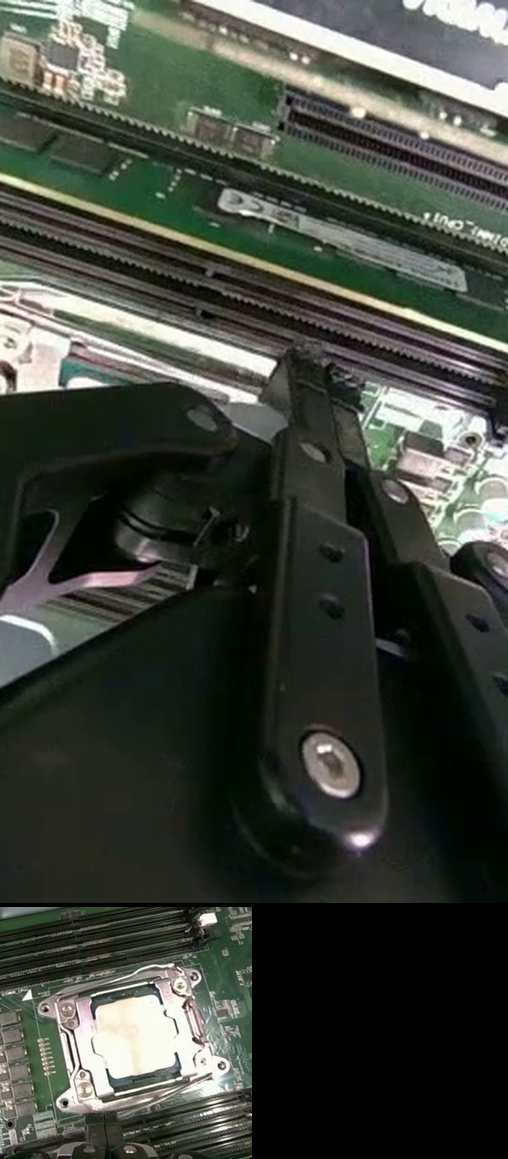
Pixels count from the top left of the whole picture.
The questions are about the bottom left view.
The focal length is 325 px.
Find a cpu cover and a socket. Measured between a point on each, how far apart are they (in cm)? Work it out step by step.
Cpu cover: pixel (74, 1051), depth ≈ 18.5 cm
Socket: pixel (149, 971), depth ≈ 19.9 cm
Gap across the image ≈ 6.5 cm
Depth gap = 19.9 − 18.5 = 1.4 cm
Distance = √(gap across the image² + depth gap²) = √(6.5² + 1.4²) = 6.6 cm
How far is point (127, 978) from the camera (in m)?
0.198
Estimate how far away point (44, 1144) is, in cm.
17.5
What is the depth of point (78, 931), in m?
0.203
